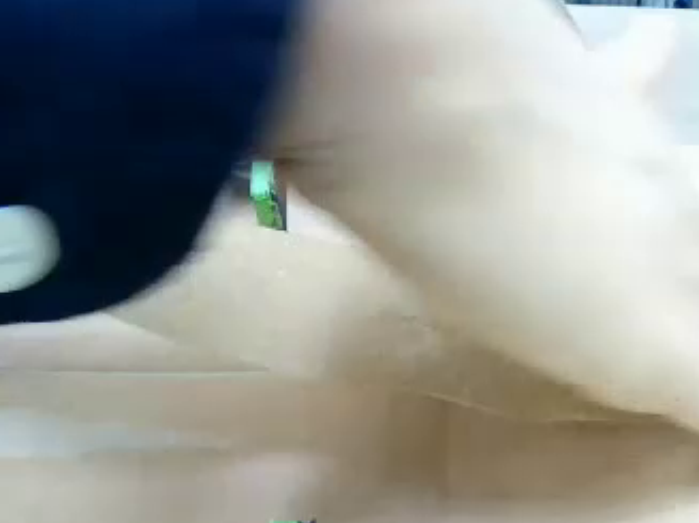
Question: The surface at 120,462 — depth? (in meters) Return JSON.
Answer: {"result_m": 0.187}

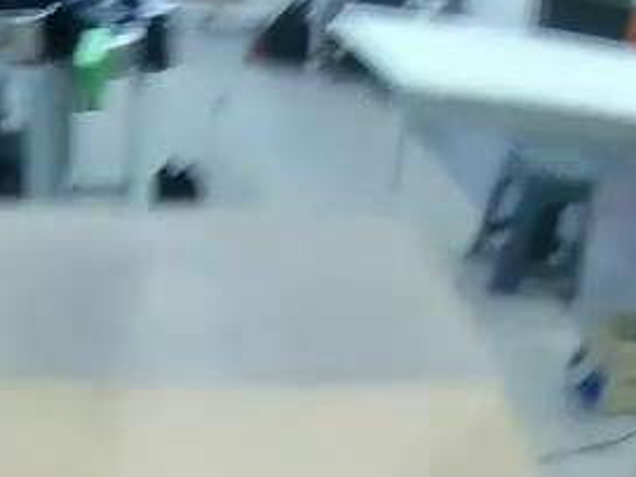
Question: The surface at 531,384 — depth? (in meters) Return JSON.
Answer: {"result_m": 2.186}

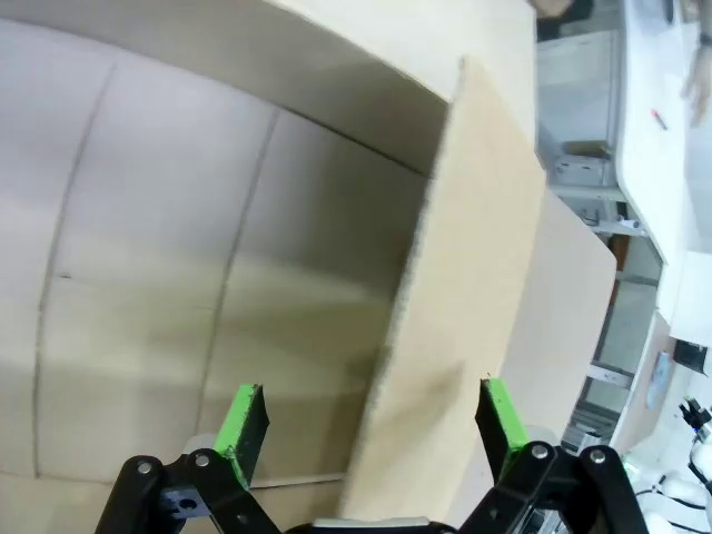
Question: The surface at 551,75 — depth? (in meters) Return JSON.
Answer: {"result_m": 1.370}

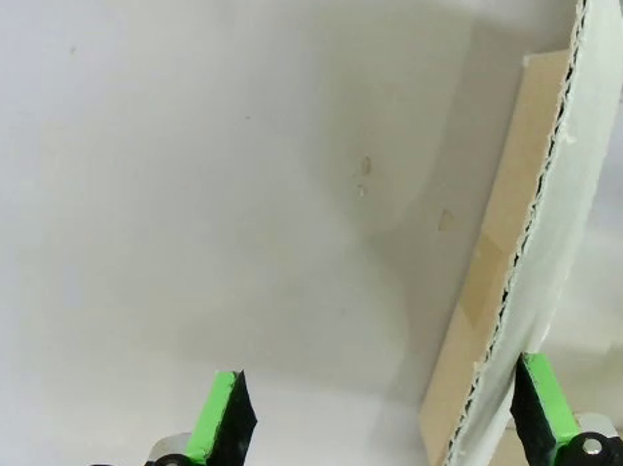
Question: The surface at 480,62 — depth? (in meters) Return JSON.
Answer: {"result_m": 0.255}

